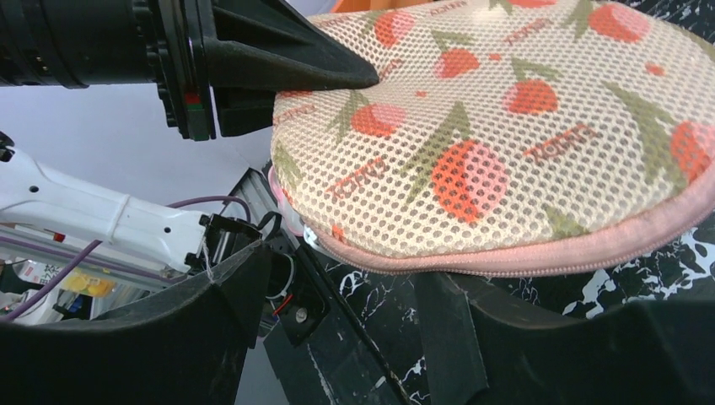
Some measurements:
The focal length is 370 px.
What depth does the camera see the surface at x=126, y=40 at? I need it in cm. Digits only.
14.8

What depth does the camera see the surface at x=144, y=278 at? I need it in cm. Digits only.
70.6

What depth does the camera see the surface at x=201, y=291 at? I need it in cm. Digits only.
8.9

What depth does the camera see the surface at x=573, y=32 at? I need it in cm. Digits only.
14.4

